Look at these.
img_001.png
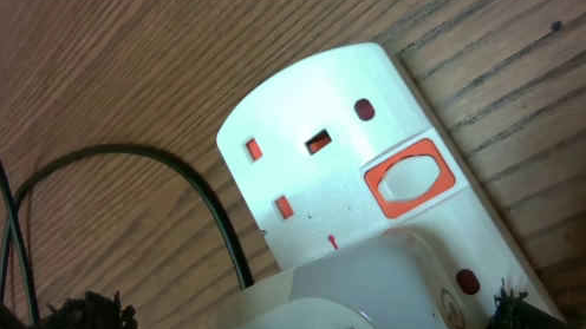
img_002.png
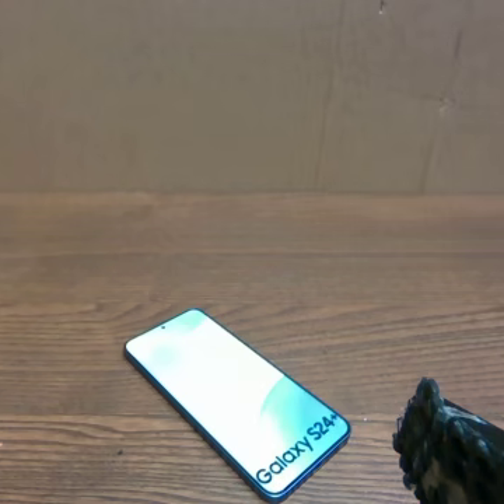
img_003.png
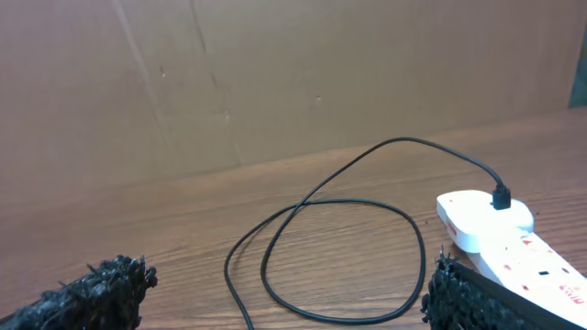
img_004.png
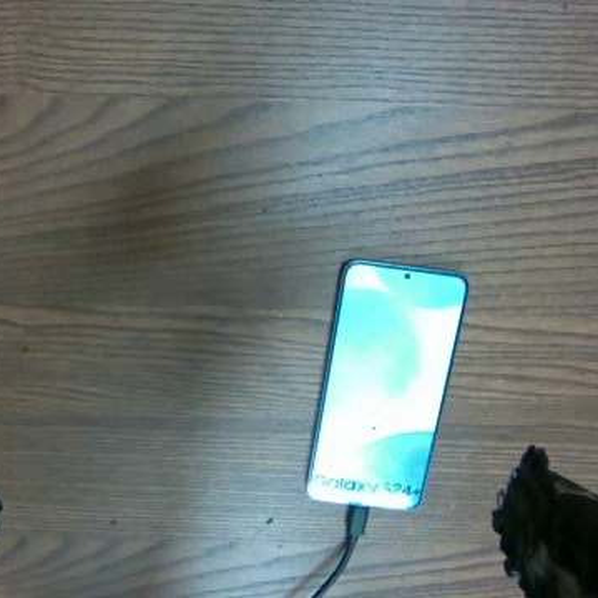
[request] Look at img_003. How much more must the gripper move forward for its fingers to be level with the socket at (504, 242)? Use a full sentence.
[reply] Depth-wise, along the approach, the socket at (504, 242) lies in front of the fingers by 15.1 centimetres.
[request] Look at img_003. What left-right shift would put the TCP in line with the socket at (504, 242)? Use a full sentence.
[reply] Laterally, the socket at (504, 242) lies away from the gripper tips by 20.0 centimetres right.
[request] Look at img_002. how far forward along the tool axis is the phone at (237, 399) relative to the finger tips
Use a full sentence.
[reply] The approach depth from the fingertips to the phone at (237, 399) is about 15.5 centimetres.
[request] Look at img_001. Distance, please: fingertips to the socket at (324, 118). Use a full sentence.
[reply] The distance from the fingertips to the socket at (324, 118) is 5.6 centimetres.
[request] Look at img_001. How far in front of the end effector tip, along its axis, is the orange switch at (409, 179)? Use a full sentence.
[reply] The approach depth from the fingertips to the orange switch at (409, 179) is about 2.5 centimetres.
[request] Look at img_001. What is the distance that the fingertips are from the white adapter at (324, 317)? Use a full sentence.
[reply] Measured at the fingertips, my distance to the white adapter at (324, 317) is 1.4 centimetres.
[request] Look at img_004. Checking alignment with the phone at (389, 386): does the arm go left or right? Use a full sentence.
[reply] To line up with the phone at (389, 386), the gripper must shift right.
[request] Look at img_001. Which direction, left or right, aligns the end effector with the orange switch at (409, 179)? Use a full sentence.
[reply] Measured against the claw, the orange switch at (409, 179) lies right.
